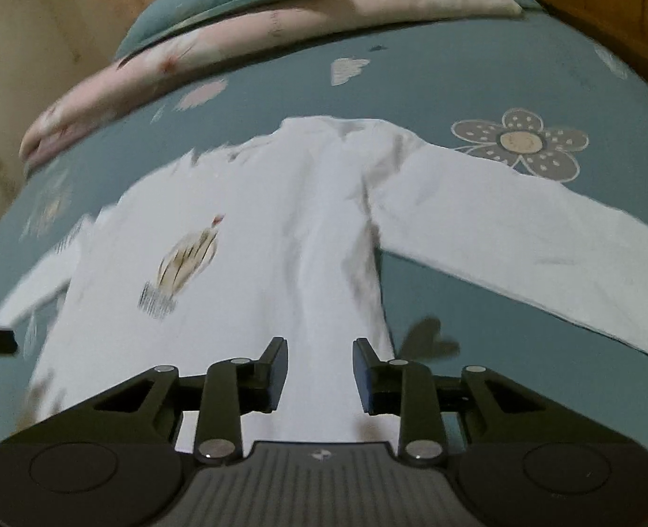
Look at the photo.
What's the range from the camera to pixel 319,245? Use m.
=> The camera is 0.315 m from pixel 319,245.
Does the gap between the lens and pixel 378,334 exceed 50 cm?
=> no
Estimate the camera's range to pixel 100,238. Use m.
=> 0.461 m or so.
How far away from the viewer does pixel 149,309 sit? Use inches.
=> Somewhere near 13.3 in.
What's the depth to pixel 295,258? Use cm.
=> It's about 31.5 cm away.
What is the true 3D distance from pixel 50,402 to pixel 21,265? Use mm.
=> I'd say 458 mm.
